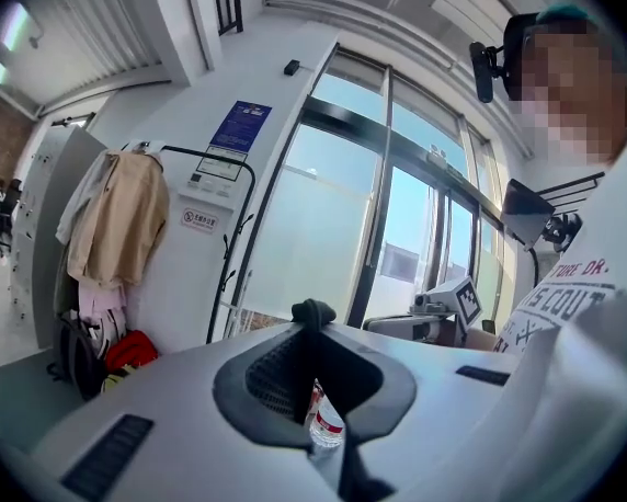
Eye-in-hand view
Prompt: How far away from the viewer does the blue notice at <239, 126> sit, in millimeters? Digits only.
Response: 967

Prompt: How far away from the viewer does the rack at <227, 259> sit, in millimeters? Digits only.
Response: 736

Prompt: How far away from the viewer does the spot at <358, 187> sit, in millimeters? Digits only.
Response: 1511

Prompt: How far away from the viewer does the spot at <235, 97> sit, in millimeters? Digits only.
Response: 973

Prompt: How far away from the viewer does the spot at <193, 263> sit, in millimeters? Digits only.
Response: 919

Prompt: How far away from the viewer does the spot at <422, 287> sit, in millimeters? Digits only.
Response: 1534

